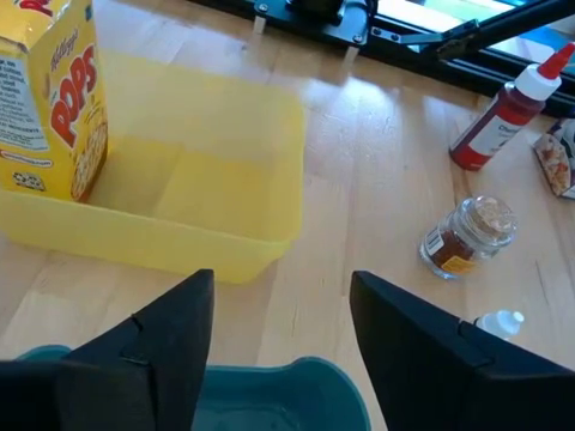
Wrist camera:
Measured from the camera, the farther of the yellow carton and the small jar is the small jar.
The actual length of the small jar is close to 6.6 centimetres.
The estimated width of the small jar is 3.8 centimetres.
